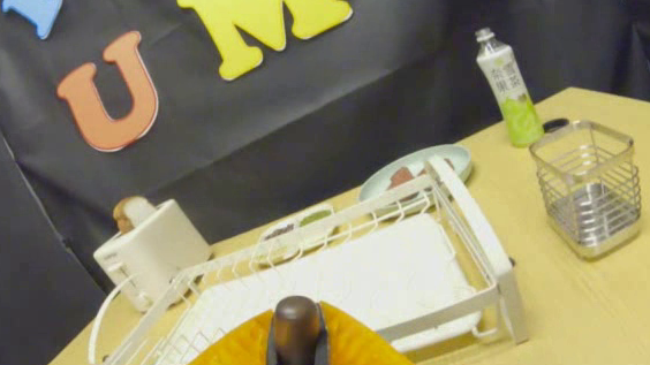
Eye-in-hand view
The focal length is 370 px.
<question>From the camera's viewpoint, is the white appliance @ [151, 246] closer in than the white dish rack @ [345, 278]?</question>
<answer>No</answer>
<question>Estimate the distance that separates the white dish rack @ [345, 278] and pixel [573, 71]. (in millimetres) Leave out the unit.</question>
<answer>804</answer>
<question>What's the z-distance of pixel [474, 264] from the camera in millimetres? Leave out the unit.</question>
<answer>338</answer>
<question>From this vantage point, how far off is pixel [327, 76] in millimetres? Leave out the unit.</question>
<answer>813</answer>
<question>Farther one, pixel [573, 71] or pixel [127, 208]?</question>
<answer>pixel [573, 71]</answer>
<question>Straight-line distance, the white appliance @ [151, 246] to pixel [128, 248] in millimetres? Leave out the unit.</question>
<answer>41</answer>
